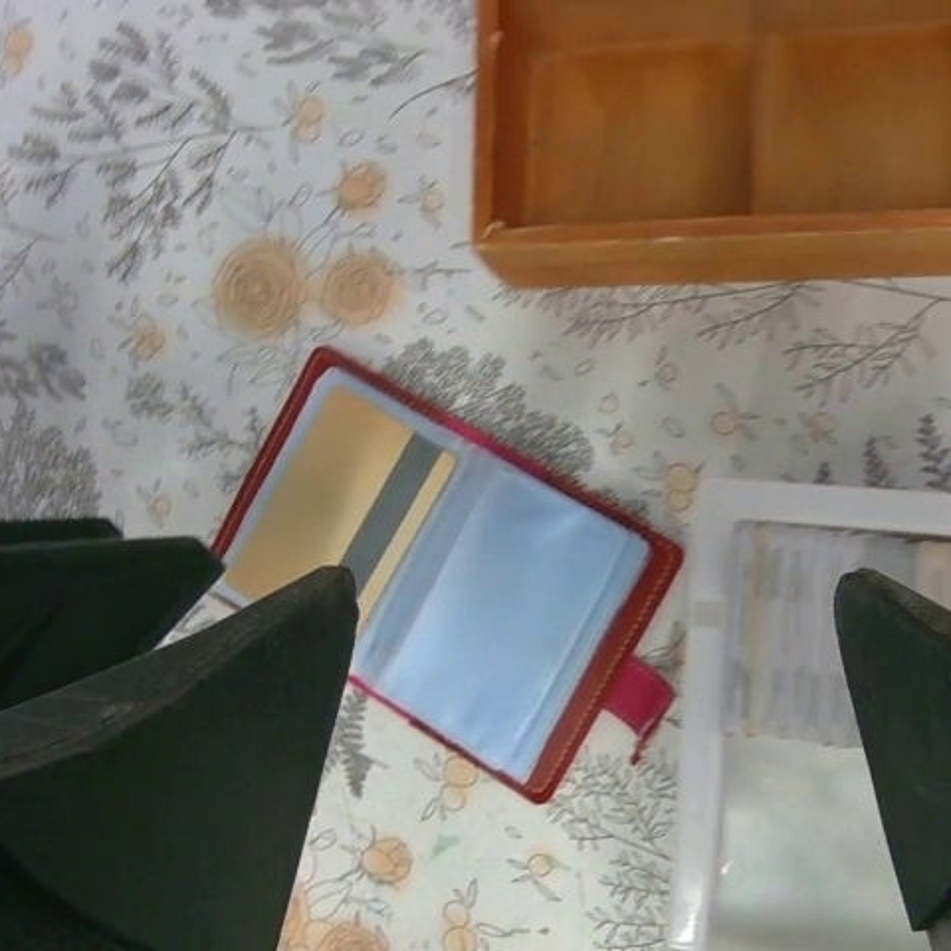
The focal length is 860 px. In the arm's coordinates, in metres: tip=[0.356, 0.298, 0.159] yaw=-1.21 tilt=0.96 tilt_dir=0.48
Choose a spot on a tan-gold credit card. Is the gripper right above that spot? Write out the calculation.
Tan-gold credit card: at (353, 490)
Going straight down, the gripper lands at: (673, 568)
Offset right in the image ≈ -0.114 m
Offset up in the image ≈ 0.028 m
Image right, in the arm's axes = (cos(yaw), sin(yaw)) = (cos(-1.21), sin(-1.21)) = (0.353, -0.936)
Image up, in the arm's axes = (-sin(yaw), cos(yaw)) = (0.936, 0.353)
Move = offset right * image right + offset up * image up = -0.114 * (0.353, -0.936) + 0.028 * (0.936, 0.353) = (-0.014, 0.117) m
Goal = tip + move = (0.356, 0.298) + (-0.014, 0.117) = (0.342, 0.415) m
Distance to move = sqrt((-0.014)^2 + 0.117^2) = 0.118 m
Lined up (within 0.02 m)? 0.118 >= 0.02, so no
